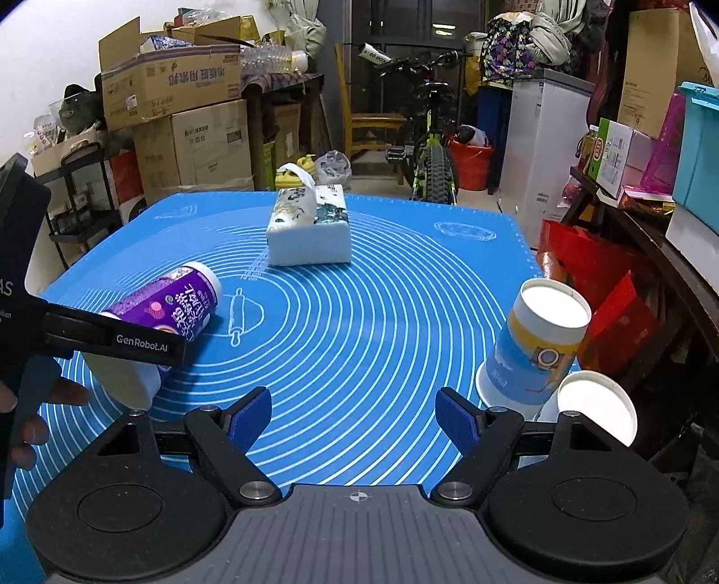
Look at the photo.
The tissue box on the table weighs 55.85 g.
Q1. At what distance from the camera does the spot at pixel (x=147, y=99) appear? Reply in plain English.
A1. 68.5 cm or so.

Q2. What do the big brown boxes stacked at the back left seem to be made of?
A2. Cardboard

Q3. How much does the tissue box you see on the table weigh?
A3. 55.85 g

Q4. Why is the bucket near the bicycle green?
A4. It isn't green; the bucket is red.

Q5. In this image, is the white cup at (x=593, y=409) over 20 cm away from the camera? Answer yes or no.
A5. no

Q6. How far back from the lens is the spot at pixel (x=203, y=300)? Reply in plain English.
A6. I'd estimate 26.1 cm.

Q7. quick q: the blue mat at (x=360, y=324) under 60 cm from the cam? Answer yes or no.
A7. yes

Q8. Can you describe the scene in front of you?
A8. I'm looking at a table with a blue cover patterned with curved white lines, holding a few cups and a tissue box. A purple cup lies on its side on the left, while other cups stand on the right. Behind the table is a cluttered room with stacked boxes, a bicycle and a red bucket.

